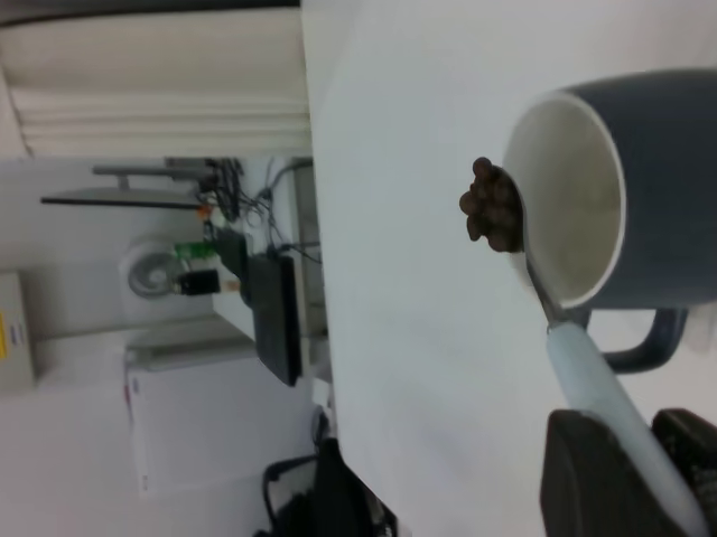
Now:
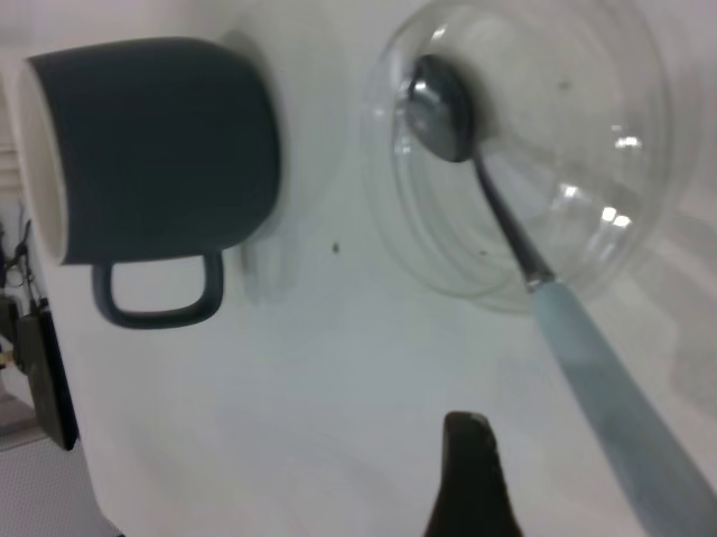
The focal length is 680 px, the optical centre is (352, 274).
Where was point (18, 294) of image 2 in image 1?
[254, 234]
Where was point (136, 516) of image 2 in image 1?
[402, 487]
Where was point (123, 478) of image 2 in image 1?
[393, 447]
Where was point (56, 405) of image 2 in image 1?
[287, 345]
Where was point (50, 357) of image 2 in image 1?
[287, 300]
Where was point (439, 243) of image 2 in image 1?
out of view
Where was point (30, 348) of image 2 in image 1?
[264, 286]
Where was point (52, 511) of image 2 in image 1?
[241, 426]
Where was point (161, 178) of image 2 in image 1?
[707, 235]
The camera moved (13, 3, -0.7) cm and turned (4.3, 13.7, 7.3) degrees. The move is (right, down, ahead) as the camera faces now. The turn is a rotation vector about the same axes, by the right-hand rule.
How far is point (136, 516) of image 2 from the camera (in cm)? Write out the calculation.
Match in image 1: (402, 487)
Lens distortion: small
Without the rotation = (402, 487) rotated by (-4.3, -13.7, -7.3) degrees = (269, 548)
Disparity in x = 269 − 136 = 133 px
Pixels from centre = 269 − 352 = -83 px
Depth = (focal length × move right − pixels from centre × move ahead) / disparity = (680 × 13 − (-83) × (-0.7)) / 133 = (8840 − 58.1) / 133 = 8781.9 / 133 = 66.0 cm
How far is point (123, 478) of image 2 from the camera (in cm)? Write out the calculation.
Match in image 1: (393, 447)
Lens distortion: small
Without the rotation = (393, 447) rotated by (-4.3, -13.7, -7.3) degrees = (254, 508)
Disparity in x = 254 − 123 = 131 px
Pixels from centre = 254 − 352 = -98 px
Depth = (focal length × move right − pixels from centre × move ahead) / disparity = (680 × 13 − (-98) × (-0.7)) / 131 = (8840 − 68.6) / 131 = 8771.4 / 131 = 67.0 cm
